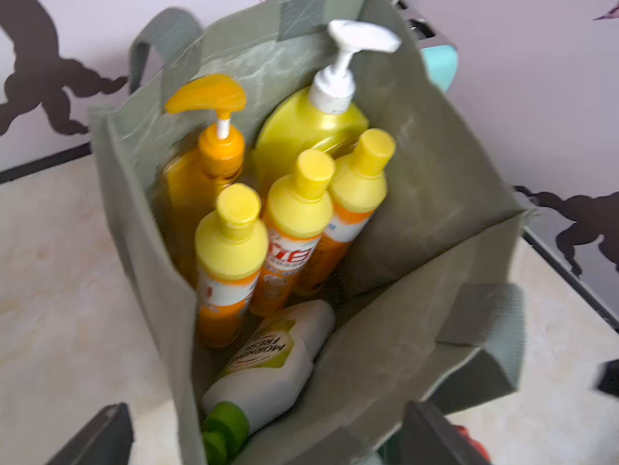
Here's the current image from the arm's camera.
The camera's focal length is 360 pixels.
To tow the big yellow pump bottle located at (203, 171) further from the centre of the photo, which side of it should the rope be tied to, right or left?
(A) right (B) left
B
Swiping the big yellow pump bottle located at (203, 171) away from the gripper: left or right, from the camera's view?
(A) left (B) right
A
If the photo were rotated 90 degrees clockwise, which would be further left: the green cap located at (224, 427) or the big yellow pump bottle located at (203, 171)?
(A) the big yellow pump bottle (B) the green cap
B
